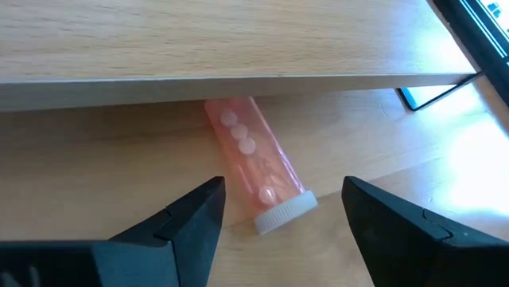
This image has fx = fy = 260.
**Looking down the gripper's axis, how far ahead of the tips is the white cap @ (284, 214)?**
5 mm

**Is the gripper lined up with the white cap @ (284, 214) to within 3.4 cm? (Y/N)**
Y

